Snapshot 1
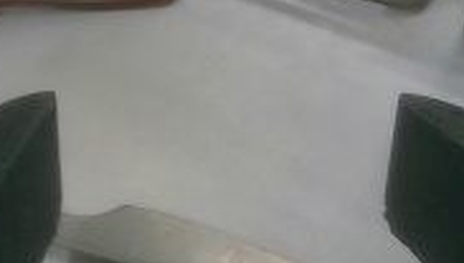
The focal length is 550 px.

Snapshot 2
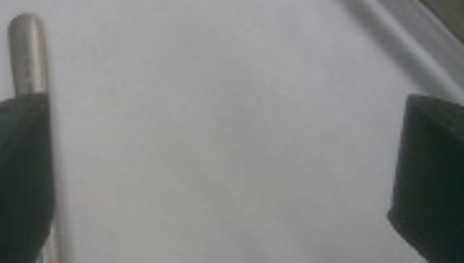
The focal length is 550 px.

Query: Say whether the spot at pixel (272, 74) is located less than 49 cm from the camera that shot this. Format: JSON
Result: {"value": true}
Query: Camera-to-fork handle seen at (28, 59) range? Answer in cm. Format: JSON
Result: {"value_cm": 20.2}
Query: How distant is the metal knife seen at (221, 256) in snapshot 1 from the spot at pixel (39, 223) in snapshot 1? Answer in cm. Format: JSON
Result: {"value_cm": 9.3}
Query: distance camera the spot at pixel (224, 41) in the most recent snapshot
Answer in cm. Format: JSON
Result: {"value_cm": 20.6}
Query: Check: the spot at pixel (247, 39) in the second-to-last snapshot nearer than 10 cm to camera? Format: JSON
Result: {"value": false}
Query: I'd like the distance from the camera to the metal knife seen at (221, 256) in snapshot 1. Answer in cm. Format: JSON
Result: {"value_cm": 17.3}
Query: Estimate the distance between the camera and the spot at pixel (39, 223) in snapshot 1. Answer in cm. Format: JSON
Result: {"value_cm": 8.7}
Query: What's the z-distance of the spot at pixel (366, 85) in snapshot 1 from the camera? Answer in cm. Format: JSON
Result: {"value_cm": 23.2}
